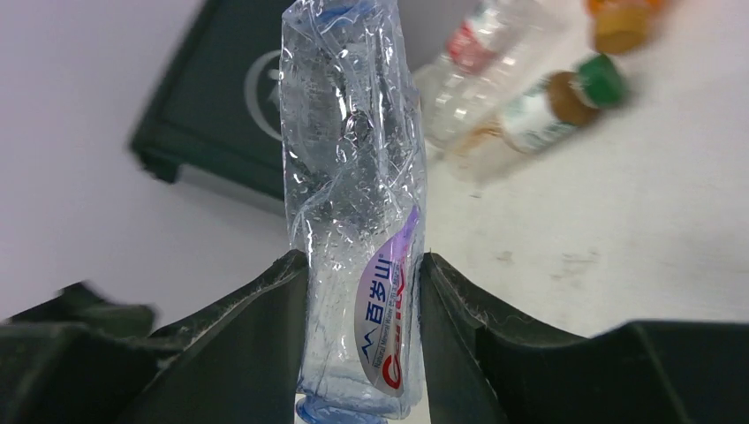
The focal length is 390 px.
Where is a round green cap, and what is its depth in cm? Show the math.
Pixel: (599, 77)
Edge pixels: (587, 59), (616, 104)
Size in the image = √((616 − 587)² + (104 − 59)²) = 54 px
True size ≈ 4.2 cm
Distance = focal length × true size ÷ size in the image = 390 × 4.2 ÷ 54 = 30.3 cm
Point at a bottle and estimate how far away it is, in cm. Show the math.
Pixel: (560, 105)
Edge pixels: (457, 163), (617, 71)
Size in the image = √((617 − 457)² + (163 − 71)²) = 185 px
True size ≈ 15.8 cm
Distance = focal length × true size ÷ size in the image = 390 × 15.8 ÷ 185 = 33.3 cm
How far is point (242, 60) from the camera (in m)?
0.493
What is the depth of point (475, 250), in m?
0.386
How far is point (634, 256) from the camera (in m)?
0.251
